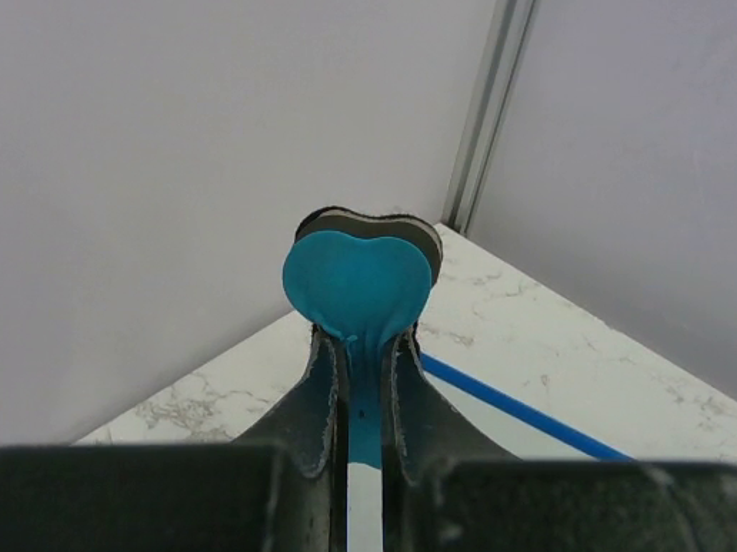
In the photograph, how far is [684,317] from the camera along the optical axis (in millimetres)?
543

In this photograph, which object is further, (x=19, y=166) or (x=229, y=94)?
(x=229, y=94)

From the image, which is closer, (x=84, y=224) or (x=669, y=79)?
(x=84, y=224)

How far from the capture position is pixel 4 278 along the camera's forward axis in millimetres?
284

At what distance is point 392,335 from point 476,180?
0.521 m

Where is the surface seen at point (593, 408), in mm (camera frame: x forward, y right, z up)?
(460, 186, -110)

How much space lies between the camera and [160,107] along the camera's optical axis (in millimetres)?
299

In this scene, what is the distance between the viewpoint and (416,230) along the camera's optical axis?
135 millimetres

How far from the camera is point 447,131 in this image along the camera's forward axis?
56.2 centimetres

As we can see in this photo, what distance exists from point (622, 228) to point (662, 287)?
7.0 cm

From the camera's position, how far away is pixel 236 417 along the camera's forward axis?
0.411m

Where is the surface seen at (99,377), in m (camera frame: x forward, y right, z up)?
(0.375, -0.180, -0.068)

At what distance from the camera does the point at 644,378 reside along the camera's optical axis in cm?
49.3

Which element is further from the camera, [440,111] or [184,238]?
[440,111]

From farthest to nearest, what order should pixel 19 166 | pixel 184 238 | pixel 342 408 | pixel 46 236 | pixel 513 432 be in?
pixel 513 432
pixel 184 238
pixel 46 236
pixel 19 166
pixel 342 408

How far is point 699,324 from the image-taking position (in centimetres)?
53.6

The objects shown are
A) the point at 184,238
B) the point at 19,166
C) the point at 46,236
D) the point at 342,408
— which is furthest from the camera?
the point at 184,238

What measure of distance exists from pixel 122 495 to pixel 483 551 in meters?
0.023

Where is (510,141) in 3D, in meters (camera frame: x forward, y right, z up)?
(0.589, 0.150, 0.142)

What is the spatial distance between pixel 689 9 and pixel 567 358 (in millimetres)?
304

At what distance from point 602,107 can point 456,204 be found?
19.1 centimetres

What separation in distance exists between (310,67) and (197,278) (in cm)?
16.4

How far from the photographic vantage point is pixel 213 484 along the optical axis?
0.040m
